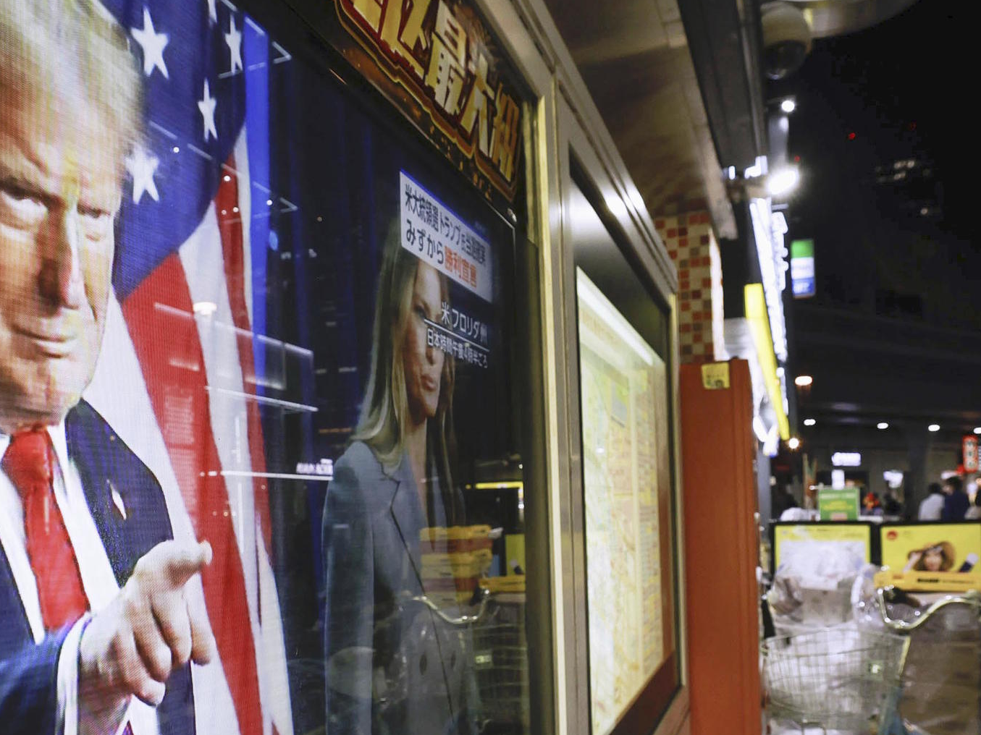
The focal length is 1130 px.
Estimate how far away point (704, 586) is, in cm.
343.3
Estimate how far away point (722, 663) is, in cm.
340.3
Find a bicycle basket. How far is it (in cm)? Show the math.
Location: (832, 677)
Edges: (764, 686), (899, 666)
Size in the image = sqrt((899 - 764)**2 + (686 - 666)**2) = 136 px
Physical size ~ 36.0 cm
Depth = focal length * physical size / size in the image = 1130 * 36.0 / 136 = 299.1 cm
